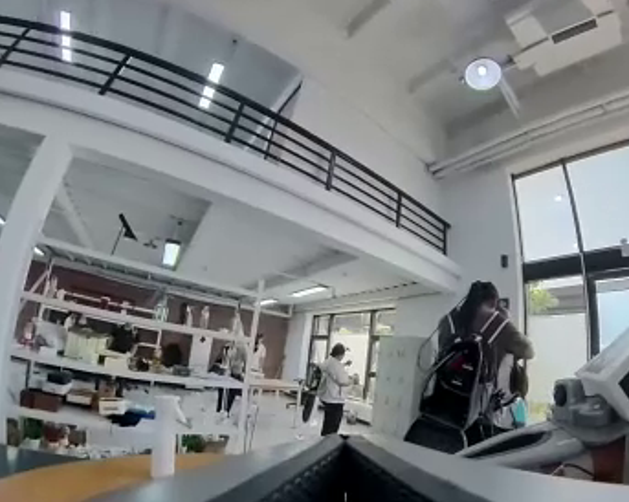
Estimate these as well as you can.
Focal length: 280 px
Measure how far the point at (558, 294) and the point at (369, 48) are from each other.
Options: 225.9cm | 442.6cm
442.6cm
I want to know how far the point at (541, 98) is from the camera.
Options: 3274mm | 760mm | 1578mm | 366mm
3274mm
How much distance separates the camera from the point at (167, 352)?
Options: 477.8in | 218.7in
218.7in
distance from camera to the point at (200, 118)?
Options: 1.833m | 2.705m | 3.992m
2.705m
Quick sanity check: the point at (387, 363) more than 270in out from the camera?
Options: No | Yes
No
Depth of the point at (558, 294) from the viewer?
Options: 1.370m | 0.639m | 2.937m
2.937m
